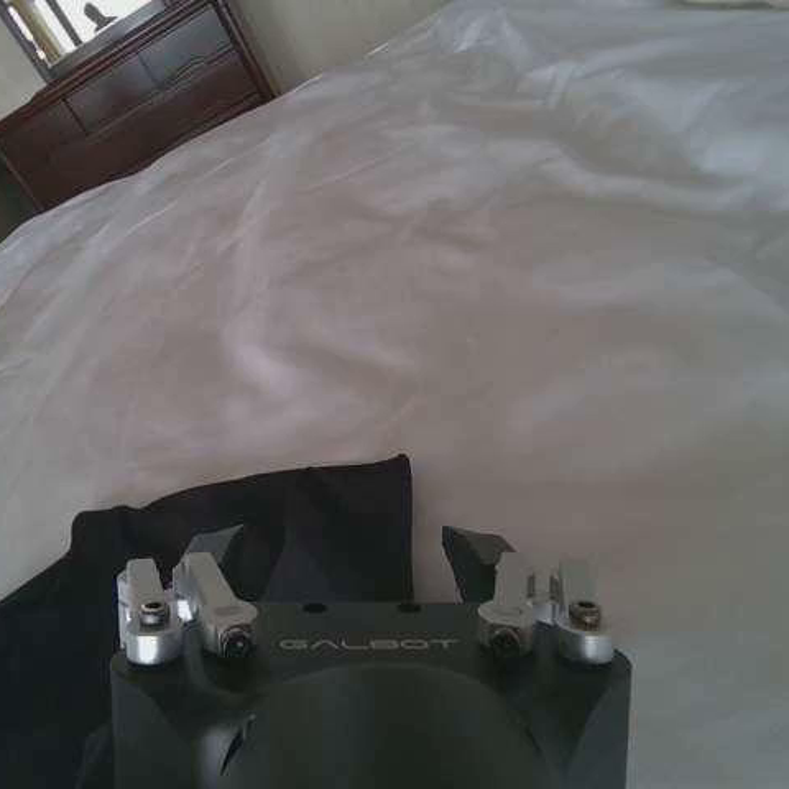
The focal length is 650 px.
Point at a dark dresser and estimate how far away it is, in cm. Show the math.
Pixel: (181, 73)
Edges: (7, 164), (244, 38)
Size in the image = √((244 − 7)² + (164 − 38)²) = 268 px
Physical size ≈ 110.5 cm
Distance = focal length × physical size ÷ size in the image = 650 × 110.5 ÷ 268 = 268.0 cm
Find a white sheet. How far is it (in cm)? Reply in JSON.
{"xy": [528, 250], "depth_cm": 35.4}
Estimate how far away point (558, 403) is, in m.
0.261
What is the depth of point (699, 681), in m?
0.157
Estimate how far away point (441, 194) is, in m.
0.455
